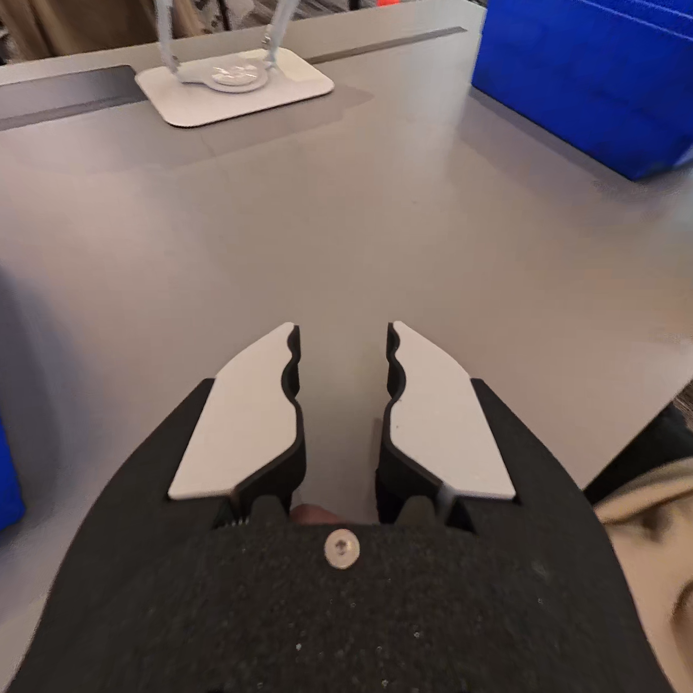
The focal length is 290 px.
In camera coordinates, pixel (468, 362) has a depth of 20.4 cm.
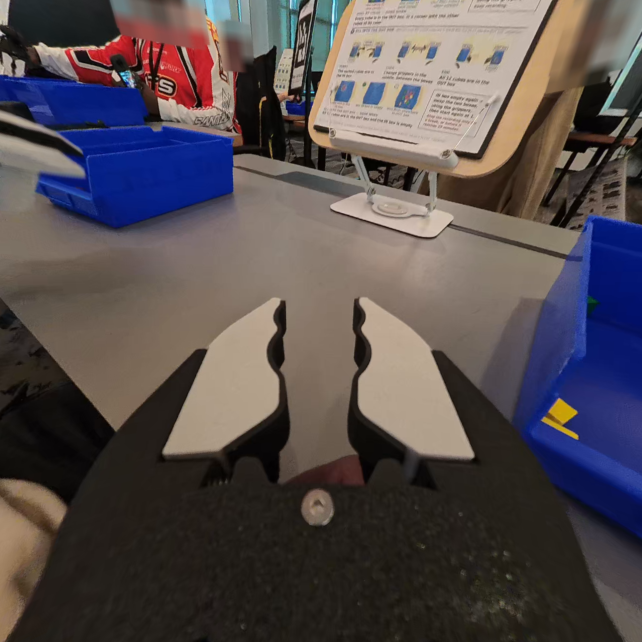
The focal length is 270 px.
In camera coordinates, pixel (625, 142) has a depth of 143.7 cm.
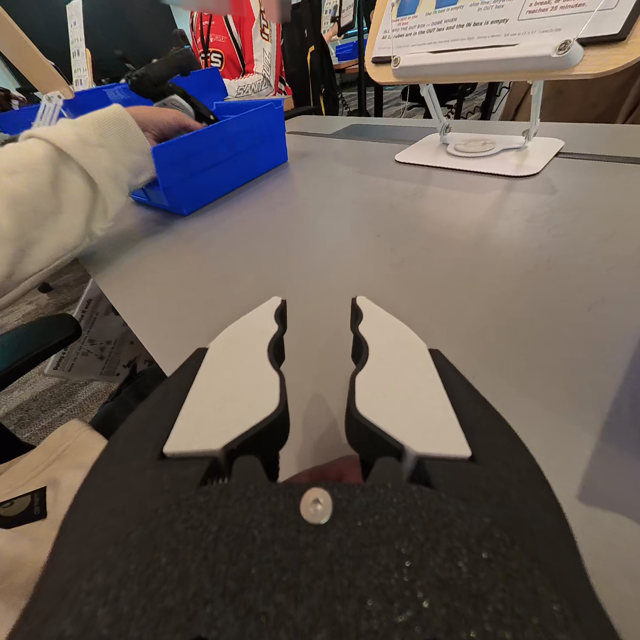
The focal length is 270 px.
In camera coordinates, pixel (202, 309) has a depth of 27.6 cm.
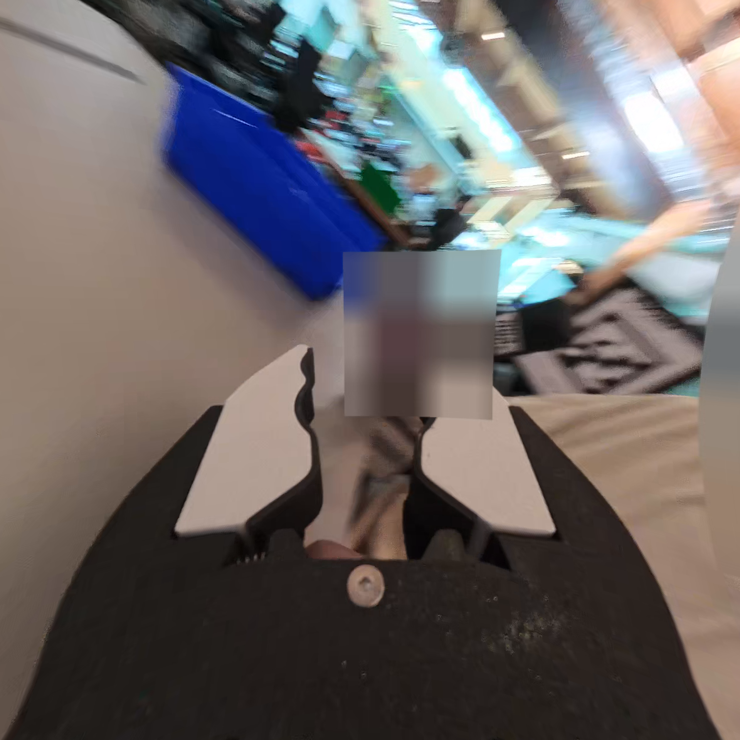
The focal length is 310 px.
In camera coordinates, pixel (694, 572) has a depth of 24.3 cm.
